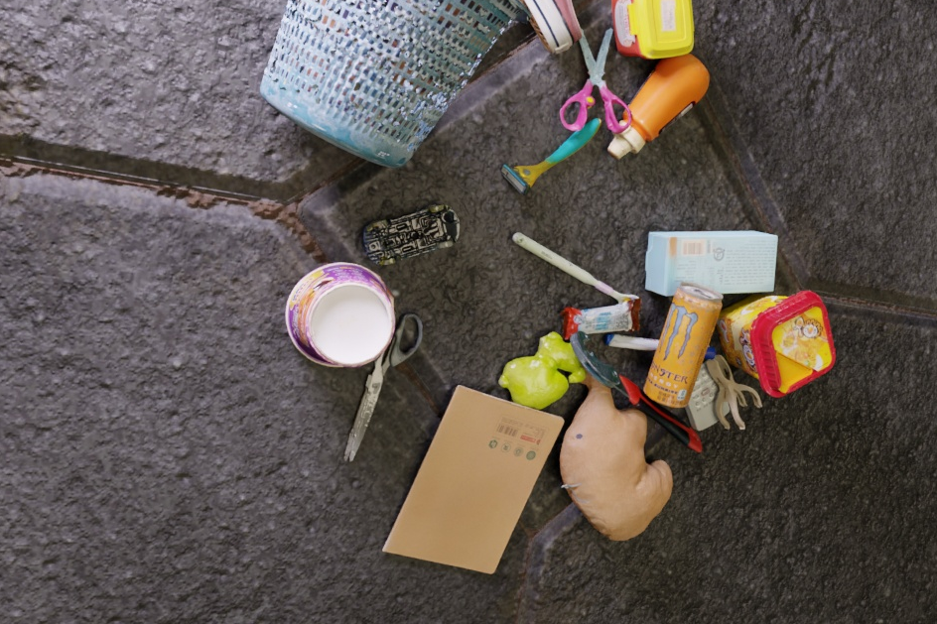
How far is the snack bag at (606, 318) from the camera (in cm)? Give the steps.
Edges: (562, 322), (639, 313)
Actual size ≈ 9.3 cm
Size in the image = √((639 − 562)² + (322 − 313)²) = 78 px
Focal length ≈ 910 px
Depth = focal length × actual size / size in the image = 910 × 9.3 / 78 = 108.5 cm
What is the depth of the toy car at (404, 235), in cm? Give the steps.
Edges: (362, 248), (459, 221)
Actual size ≈ 10.7 cm
Size in the image = √((459 − 362)² + (248 − 221)²) = 101 px
Depth = focal length × actual size / size in the image = 910 × 10.7 / 101 = 96.4 cm
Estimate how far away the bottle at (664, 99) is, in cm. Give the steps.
Edges: (691, 54), (619, 159)
Actual size ≈ 15.1 cm
Size in the image = √((691 − 619)² + (159 − 54)²) = 127 px
Depth = focal length × actual size / size in the image = 910 × 15.1 / 127 = 108.2 cm
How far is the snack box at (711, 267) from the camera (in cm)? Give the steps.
Edges: (644, 264), (776, 262)
Actual size ≈ 16.6 cm
Size in the image = √((776 − 644)² + (264 − 262)²) = 132 px
Depth = focal length × actual size / size in the image = 910 × 16.6 / 132 = 114.4 cm
